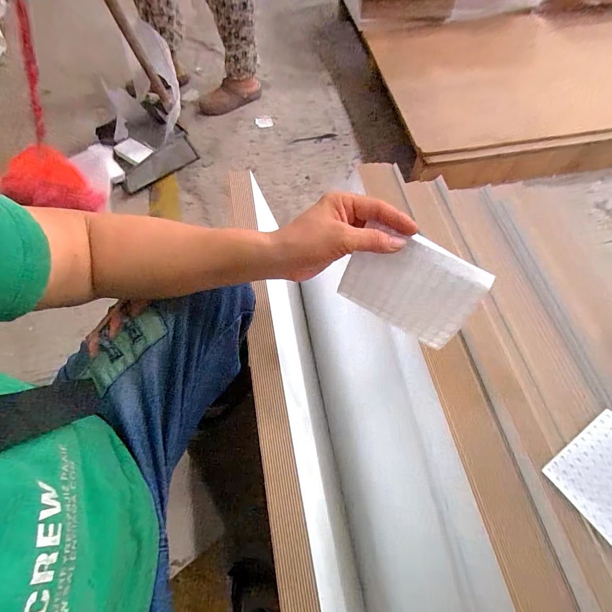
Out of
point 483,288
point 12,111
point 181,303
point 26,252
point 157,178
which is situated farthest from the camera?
point 12,111

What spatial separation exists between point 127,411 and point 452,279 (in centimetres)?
36.4

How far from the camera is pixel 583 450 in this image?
390mm

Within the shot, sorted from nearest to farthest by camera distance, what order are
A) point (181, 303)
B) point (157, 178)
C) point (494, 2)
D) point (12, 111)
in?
point (181, 303), point (157, 178), point (494, 2), point (12, 111)

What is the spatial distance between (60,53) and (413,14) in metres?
1.395

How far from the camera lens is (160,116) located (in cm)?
105.6

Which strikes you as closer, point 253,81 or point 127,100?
point 127,100

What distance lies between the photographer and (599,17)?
1.099 m

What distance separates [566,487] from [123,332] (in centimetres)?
55.0

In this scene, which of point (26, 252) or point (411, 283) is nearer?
point (26, 252)

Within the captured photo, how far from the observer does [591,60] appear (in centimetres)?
112.4

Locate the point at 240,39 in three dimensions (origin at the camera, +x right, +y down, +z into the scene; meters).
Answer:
(-0.216, -0.883, 1.046)

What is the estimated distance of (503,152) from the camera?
0.896 meters

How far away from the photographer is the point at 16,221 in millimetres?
233

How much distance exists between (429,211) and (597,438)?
17.62 inches

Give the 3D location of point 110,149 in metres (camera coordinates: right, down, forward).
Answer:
(-0.663, -0.532, 1.073)

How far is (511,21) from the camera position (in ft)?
3.933

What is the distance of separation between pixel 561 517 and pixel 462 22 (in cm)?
157.7

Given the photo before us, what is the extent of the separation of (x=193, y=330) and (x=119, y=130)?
3.500 ft

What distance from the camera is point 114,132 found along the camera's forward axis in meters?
1.081

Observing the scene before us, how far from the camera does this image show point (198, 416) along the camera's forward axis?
0.394 m

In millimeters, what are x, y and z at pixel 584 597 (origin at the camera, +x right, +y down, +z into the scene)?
(290, 304, 329)

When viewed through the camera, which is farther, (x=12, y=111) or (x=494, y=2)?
(x=12, y=111)
